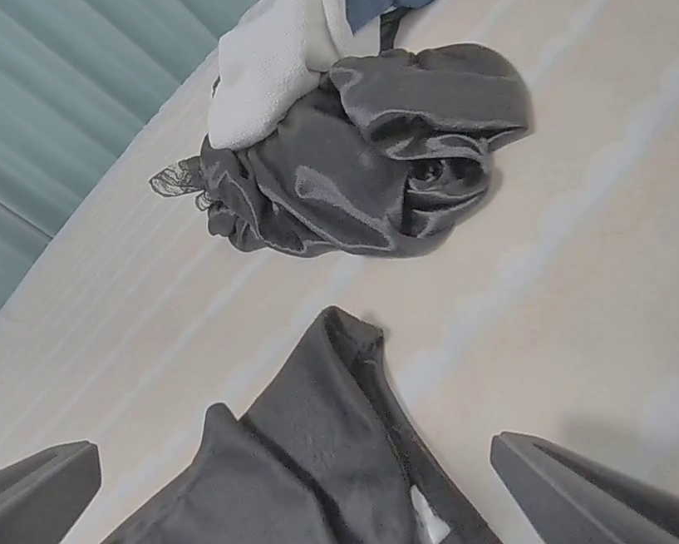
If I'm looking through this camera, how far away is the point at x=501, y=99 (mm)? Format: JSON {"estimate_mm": 192}
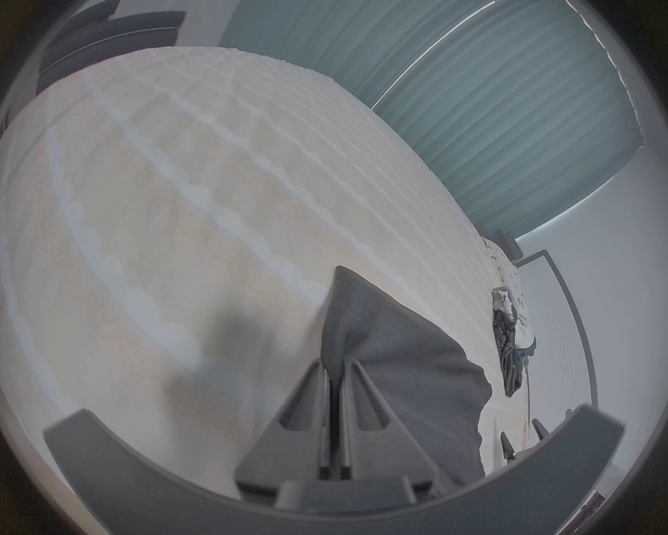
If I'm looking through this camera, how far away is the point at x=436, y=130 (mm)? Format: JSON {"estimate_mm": 993}
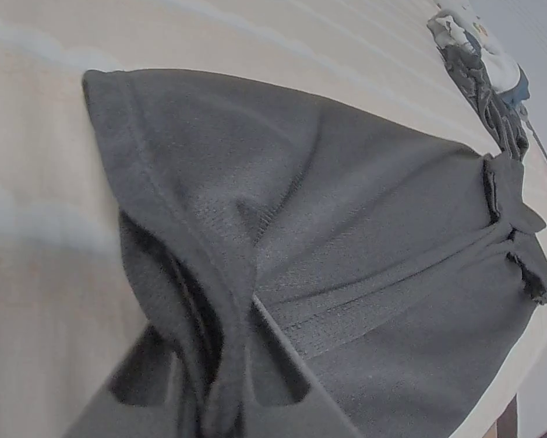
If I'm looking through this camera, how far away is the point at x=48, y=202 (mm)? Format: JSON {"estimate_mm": 80}
